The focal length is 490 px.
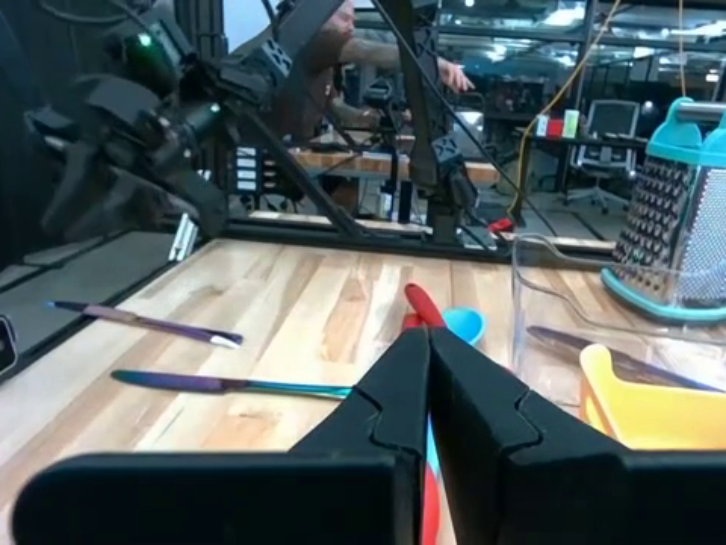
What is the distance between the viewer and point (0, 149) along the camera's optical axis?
8.634ft

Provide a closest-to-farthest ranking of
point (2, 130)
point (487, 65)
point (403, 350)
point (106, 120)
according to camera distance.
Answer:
point (403, 350), point (106, 120), point (2, 130), point (487, 65)

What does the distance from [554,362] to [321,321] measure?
0.247 m

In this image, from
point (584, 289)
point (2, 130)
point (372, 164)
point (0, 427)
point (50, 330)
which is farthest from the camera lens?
point (2, 130)

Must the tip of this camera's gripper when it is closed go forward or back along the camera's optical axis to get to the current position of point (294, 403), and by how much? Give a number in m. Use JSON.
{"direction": "forward", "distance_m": 0.297}

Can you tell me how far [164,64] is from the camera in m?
0.423

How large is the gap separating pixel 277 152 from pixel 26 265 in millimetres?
2758

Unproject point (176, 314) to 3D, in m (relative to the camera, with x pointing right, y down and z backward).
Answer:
(-0.200, 0.045, -0.543)

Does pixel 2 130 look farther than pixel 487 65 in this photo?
No

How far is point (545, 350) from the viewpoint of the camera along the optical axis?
50.7 cm

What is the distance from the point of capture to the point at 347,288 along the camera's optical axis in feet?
2.074

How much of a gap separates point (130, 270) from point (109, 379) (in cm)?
26.8

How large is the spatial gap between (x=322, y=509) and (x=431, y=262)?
709mm

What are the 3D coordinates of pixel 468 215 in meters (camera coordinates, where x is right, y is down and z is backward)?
(0.165, -0.088, -0.761)

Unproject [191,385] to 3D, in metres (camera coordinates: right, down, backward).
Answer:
(-0.143, 0.094, -0.421)

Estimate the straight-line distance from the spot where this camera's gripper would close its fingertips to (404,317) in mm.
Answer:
455

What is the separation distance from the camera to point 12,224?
9.048 feet

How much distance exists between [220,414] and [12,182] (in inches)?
117.30

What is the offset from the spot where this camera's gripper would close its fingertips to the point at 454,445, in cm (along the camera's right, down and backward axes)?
(-0.2, 1.0, 2.8)

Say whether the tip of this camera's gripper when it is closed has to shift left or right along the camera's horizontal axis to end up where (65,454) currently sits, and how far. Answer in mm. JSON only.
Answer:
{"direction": "left", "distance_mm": 217}

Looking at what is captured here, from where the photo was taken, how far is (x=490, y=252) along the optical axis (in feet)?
2.425

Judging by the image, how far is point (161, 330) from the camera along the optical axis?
1.670 feet

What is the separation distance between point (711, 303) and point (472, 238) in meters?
0.330

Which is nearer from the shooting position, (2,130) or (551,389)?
(551,389)

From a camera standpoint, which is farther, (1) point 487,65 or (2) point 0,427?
(1) point 487,65

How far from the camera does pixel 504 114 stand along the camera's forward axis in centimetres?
400.7

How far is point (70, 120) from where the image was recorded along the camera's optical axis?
422 millimetres
